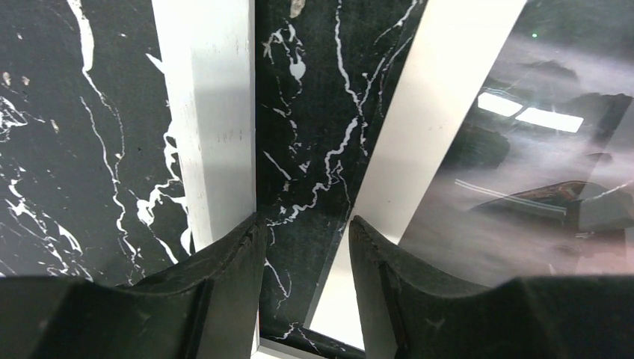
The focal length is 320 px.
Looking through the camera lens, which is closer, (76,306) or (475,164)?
(76,306)

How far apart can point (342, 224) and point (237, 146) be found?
0.060 m

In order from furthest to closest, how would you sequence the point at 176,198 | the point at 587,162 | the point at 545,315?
the point at 176,198 > the point at 587,162 > the point at 545,315

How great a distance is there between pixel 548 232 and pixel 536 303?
0.117 meters

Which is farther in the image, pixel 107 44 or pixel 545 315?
pixel 107 44

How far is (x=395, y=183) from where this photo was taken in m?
0.132

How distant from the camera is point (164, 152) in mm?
158

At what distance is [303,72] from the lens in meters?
0.118

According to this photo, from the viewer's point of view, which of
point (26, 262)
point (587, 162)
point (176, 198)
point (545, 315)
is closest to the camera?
point (545, 315)

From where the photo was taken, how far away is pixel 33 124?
17.2 centimetres

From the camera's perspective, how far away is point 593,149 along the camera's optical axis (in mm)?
105

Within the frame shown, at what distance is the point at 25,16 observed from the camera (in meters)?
0.135

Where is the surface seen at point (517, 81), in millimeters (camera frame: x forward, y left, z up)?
(100, -64, 31)

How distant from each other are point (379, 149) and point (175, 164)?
101mm

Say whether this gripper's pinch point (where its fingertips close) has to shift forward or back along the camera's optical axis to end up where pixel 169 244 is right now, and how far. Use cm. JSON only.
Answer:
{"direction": "forward", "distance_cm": 5.2}

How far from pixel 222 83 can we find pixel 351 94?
0.050 meters

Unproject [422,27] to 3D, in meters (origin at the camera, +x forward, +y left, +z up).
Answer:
(0.099, -0.034, 0.048)

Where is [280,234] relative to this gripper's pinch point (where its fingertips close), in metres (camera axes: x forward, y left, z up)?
(0.020, 0.014, -0.009)

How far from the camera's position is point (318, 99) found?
0.401 feet

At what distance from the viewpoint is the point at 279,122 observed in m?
0.132

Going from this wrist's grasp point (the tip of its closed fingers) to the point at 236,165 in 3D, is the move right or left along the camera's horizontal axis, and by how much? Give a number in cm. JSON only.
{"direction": "left", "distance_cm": 3.1}

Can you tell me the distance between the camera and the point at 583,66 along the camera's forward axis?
0.305 feet

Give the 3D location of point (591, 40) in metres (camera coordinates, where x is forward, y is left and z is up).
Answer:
(0.089, -0.078, 0.040)

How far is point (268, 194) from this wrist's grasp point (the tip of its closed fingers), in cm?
2.3

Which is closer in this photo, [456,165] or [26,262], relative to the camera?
[456,165]

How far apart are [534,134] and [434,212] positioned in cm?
4.6
